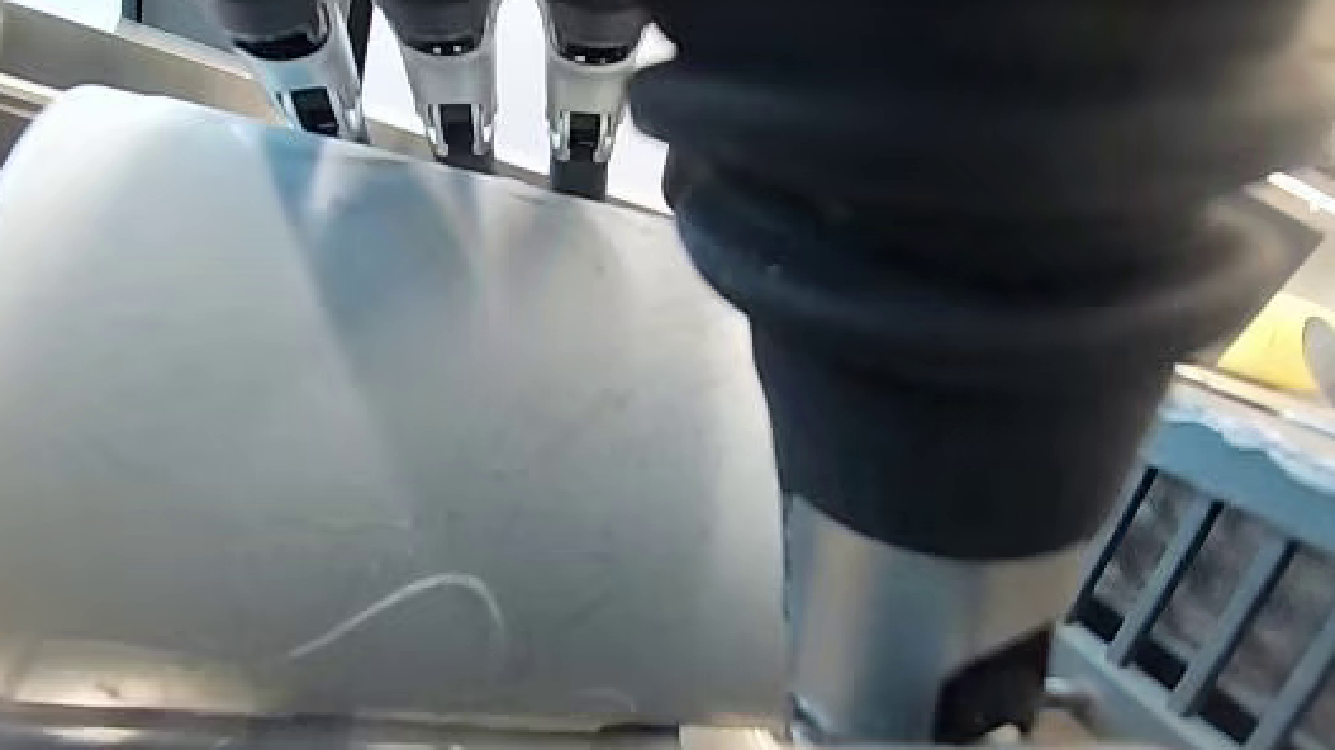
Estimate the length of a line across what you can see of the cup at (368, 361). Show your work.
Physical span ≈ 7.2 cm
Opposite edges: (337, 712), (387, 152)
Span in the image = sqrt((387 - 337)^2 + (712 - 152)^2) = 562 px
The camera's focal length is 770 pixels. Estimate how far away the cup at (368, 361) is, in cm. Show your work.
Distance = focal length * physical span / span in the image = 770 * 7.2 / 562 = 9.9 cm
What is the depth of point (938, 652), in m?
0.069
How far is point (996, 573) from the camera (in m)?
0.064
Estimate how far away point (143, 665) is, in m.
0.091
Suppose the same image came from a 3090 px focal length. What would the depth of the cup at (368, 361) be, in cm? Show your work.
Distance = focal length * physical span / span in the image = 3090 * 7.2 / 562 = 39.6 cm
